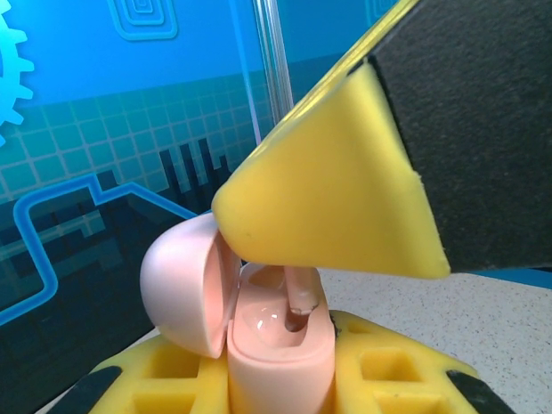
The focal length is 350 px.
Q: How distant is the pinkish-beige earbud at <301, 298> from the lid at <180, 285>? [mm] Just the number.
A: 27
Q: How distant is the pale pink charging case at <278, 365> from point <18, 398>? [mm] Just the number.
A: 603
Q: How distant is point <134, 255> from point <115, 232>? [mm] Just the number.
A: 53
Q: How distant is point <437, 328> from point <518, 304>? [mm] Just the number.
A: 134
Q: How distant is point <240, 147> from point <176, 164>? [mm] Just the number.
A: 163
Q: What's the distance to the lid at <180, 285> from the camera position? [mm] Just the number.
A: 57
